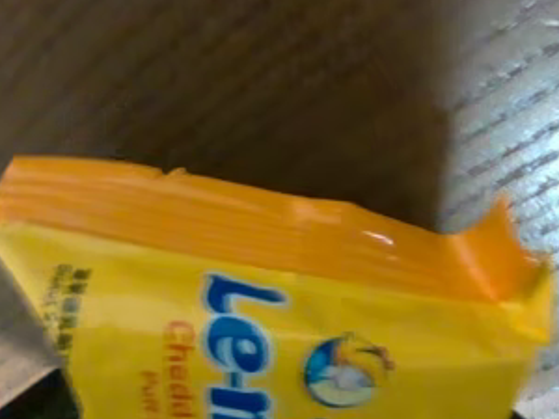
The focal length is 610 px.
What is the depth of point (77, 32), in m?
0.074
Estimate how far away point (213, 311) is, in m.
0.062
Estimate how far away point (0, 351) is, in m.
0.103
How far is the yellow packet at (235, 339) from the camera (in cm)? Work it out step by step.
True span ~ 5.4 cm
Edges: (51, 339), (546, 339)
Span in the image = 546 - 51 = 495 px
Distance = focal length * true span / span in the image = 610 * 5.4 / 495 = 6.7 cm
